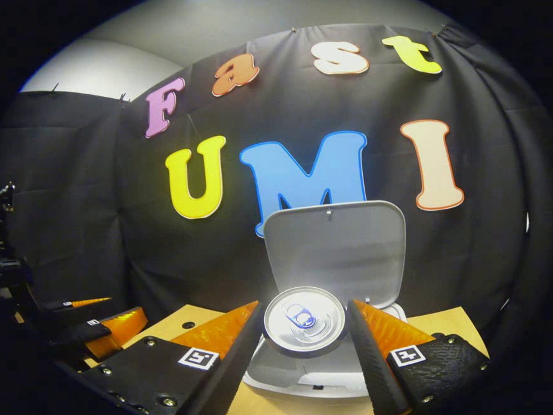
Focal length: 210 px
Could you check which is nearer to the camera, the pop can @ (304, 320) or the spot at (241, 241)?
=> pop can @ (304, 320)
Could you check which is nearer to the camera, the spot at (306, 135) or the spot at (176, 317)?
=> spot at (306, 135)
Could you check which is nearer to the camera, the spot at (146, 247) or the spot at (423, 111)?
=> spot at (423, 111)
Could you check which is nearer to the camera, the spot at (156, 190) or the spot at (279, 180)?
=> spot at (279, 180)
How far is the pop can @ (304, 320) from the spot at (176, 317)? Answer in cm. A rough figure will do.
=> 73
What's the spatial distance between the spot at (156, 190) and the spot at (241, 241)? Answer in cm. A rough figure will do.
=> 41
